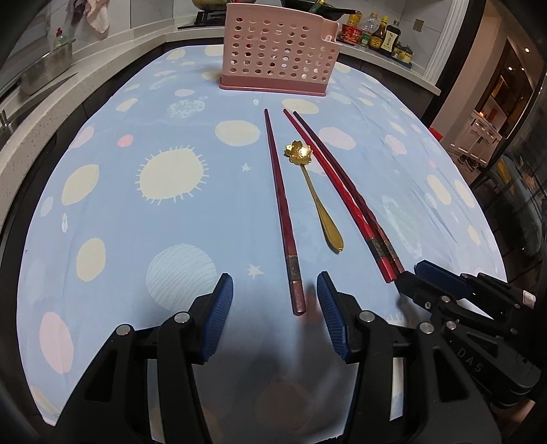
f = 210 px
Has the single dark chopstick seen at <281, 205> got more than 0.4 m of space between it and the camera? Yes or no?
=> No.
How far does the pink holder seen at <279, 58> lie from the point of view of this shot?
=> 24.1 cm.
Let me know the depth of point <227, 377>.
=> 9.4 cm.
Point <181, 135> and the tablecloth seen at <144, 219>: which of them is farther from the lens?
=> Point <181, 135>.
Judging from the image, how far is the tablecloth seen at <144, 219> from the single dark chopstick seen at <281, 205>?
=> 10.9 cm.
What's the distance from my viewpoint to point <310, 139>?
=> 22.3 cm.
